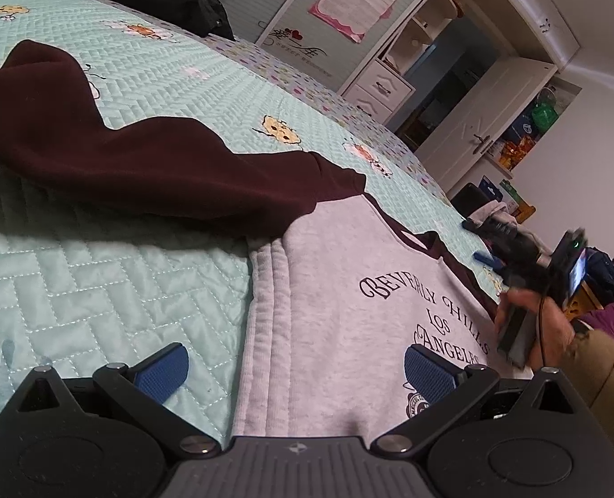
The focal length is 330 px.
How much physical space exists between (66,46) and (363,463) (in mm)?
503

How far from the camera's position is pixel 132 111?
0.272 meters

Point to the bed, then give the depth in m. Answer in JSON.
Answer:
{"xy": [90, 280], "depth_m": 0.138}

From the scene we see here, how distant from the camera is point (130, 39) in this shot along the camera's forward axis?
0.435m

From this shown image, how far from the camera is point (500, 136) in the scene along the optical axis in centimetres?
240.8

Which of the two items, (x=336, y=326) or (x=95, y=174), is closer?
(x=95, y=174)

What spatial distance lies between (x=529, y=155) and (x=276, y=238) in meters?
2.789

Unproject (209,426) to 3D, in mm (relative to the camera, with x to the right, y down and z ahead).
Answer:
(-42, 76, 125)

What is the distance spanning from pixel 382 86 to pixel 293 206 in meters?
2.370

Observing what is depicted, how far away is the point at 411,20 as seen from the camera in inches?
78.24

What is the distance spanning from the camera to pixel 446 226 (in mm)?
738

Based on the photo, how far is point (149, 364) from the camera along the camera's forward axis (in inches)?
3.85

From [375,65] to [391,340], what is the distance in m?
2.388

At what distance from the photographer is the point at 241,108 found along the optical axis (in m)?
0.462

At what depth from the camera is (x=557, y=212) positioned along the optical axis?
1792 mm

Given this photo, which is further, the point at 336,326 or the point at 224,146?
the point at 224,146

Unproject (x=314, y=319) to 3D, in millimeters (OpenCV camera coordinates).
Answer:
(4, 40, 187)

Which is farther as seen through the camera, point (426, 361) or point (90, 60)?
point (90, 60)
